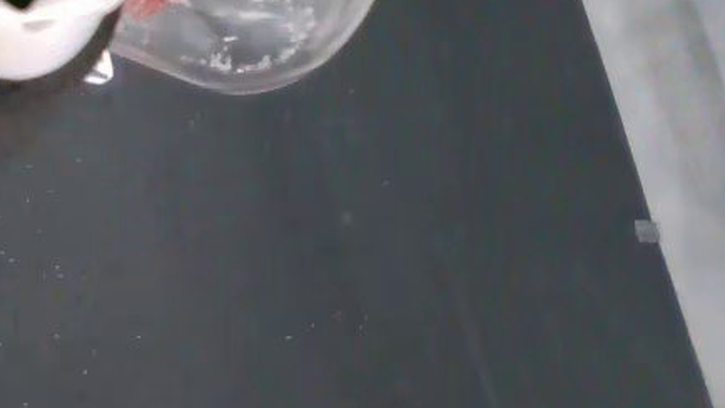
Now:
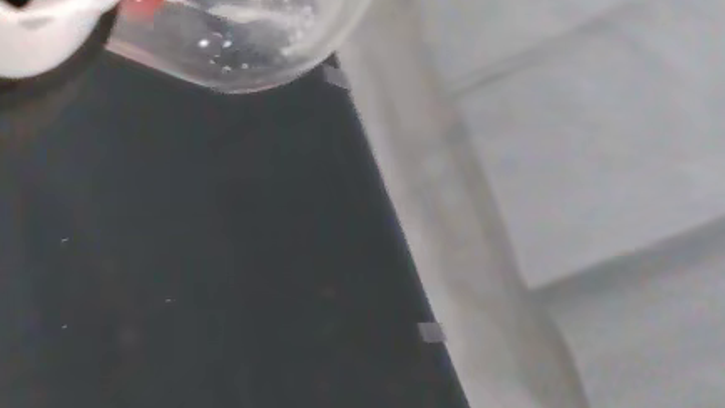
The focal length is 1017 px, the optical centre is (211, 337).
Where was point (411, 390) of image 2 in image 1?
[624, 291]
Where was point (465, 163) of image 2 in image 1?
[695, 47]
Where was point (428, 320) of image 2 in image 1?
[644, 218]
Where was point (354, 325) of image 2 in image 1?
[569, 220]
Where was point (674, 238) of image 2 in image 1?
out of view
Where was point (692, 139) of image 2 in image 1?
out of view
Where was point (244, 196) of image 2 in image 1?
[462, 78]
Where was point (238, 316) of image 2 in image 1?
[450, 206]
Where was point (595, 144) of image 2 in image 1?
out of view
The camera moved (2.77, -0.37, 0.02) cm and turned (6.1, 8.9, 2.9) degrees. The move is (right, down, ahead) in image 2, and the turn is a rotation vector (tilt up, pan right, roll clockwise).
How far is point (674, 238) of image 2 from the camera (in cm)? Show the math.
Match in image 1: out of view, so can't triangulate
Depth: about 105.2 cm
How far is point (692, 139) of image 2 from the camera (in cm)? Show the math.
Match in image 1: out of view, so can't triangulate
Depth: about 103.3 cm
